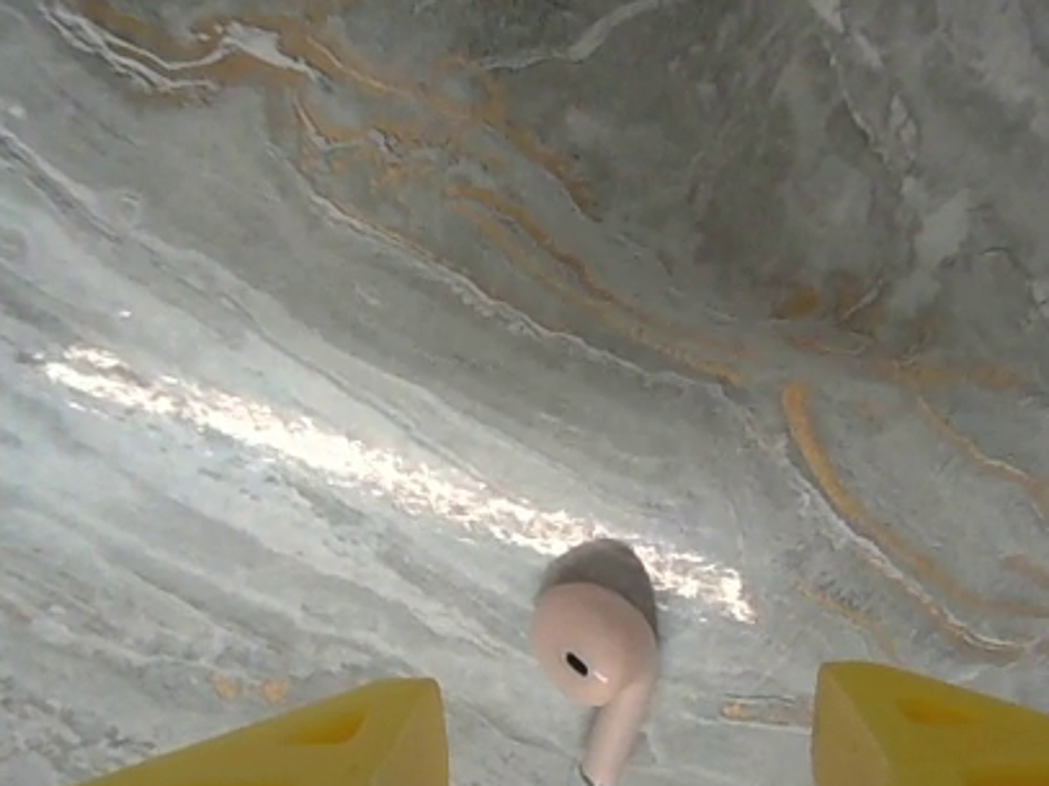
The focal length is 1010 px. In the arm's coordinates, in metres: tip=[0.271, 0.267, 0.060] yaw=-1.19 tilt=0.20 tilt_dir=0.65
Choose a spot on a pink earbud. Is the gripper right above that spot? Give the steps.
Pink earbud: at (594, 617)
Spot straight below the gripper: (641, 516)
Offset right in the image ~ -0.006 m
Offset up in the image ~ -0.013 m
Image right, in the arm's axes = (cos(yaw), sin(yaw)) = (cos(-1.19), sin(-1.19)) = (0.372, -0.928)
Image up, in the arm's axes = (-sin(yaw), cos(yaw)) = (0.928, 0.372)
Move = offset right * image right + offset up * image up = -0.006 * (0.372, -0.928) + (-0.013) * (0.928, 0.372) = (-0.014, 0.001) m
Goal = tip + move = (0.271, 0.267) + (-0.014, 0.001) = (0.257, 0.268) m
Length of the move = sqrt((-0.014)**2 + 0.001**2) = 0.014 m
Lined up (within 0.02 m)? 0.014 < 0.02, so yes
